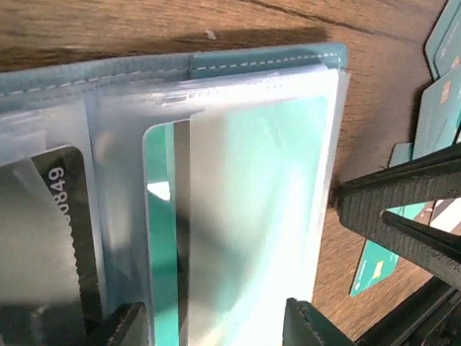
(1) Flicking between left and right images of a stereo camera here, which would appear to jump more: the black VIP card @ x=61, y=165 or the teal credit card @ x=378, y=263?
Solution: The black VIP card
(2) If the two objects were slid sideways until they lined up along the camera's line of sight, which would be blocked from view, the black VIP card @ x=61, y=165 or the teal credit card @ x=378, y=263?
Solution: The teal credit card
(3) In a mirror-image copy of this picture, where would the black VIP card @ x=61, y=165 be relative to the teal credit card @ x=378, y=263: right or left?
Solution: Right
